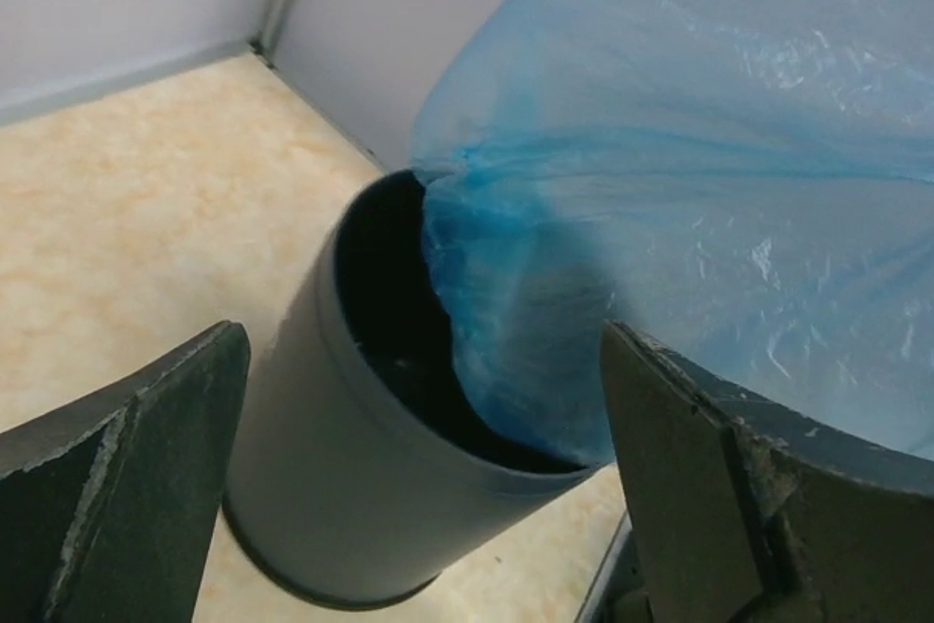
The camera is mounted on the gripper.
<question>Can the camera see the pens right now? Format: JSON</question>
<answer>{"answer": false}</answer>
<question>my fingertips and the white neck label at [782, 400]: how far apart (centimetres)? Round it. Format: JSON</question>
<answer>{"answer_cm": null}</answer>
<question>Point to the bin, then give the depth in centimetres. Format: JSON</question>
<answer>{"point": [375, 469], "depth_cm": 36}</answer>
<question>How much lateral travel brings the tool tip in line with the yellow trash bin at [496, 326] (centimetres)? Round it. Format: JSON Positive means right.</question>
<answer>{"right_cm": null}</answer>
